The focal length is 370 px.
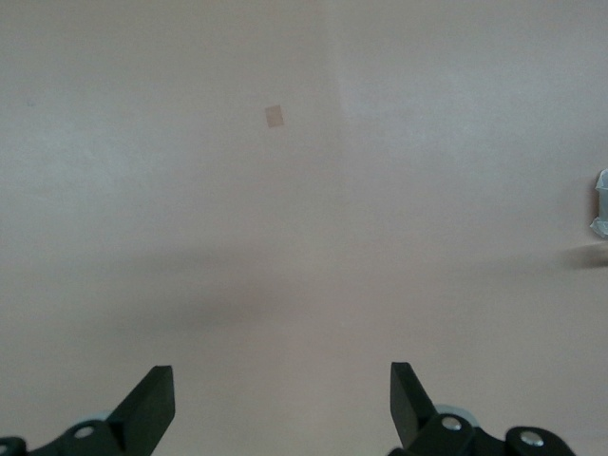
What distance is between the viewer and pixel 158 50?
531 mm

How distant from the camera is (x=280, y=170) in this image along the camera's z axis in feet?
1.820

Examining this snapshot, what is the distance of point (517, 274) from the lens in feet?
1.877

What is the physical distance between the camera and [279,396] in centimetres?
61.2

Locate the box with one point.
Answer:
(604, 201)

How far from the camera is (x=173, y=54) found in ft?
1.743

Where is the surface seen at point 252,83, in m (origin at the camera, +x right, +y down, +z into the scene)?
(-0.080, -0.217, 0.535)

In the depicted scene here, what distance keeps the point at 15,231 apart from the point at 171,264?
0.253 metres

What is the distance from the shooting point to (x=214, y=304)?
59.0 cm

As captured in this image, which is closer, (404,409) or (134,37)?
(404,409)

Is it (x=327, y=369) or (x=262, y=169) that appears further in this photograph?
(x=327, y=369)

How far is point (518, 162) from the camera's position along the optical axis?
21.48 inches

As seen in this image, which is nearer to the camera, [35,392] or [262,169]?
[262,169]

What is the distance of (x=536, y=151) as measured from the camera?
1.780 ft

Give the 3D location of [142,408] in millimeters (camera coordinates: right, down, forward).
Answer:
(-55, 59, 122)

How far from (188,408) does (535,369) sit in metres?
0.578
